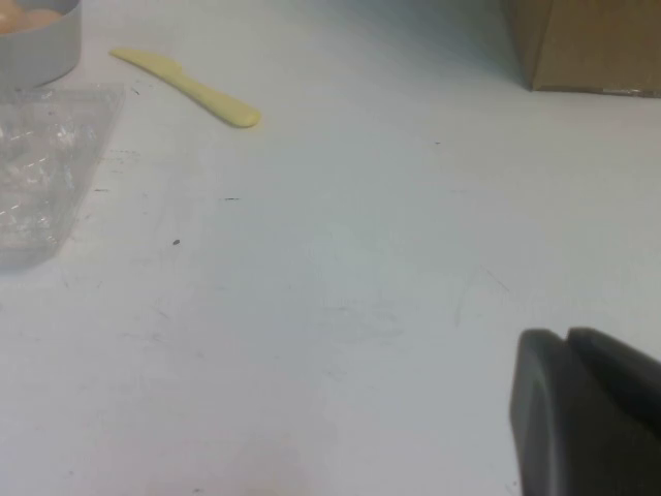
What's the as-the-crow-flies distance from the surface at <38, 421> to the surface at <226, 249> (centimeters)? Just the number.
12.5
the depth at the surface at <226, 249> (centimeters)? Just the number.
33.7
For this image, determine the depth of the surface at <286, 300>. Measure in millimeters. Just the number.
308
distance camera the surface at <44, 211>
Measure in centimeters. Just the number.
36.1
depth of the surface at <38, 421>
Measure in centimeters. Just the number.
25.7
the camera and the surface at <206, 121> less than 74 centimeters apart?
yes
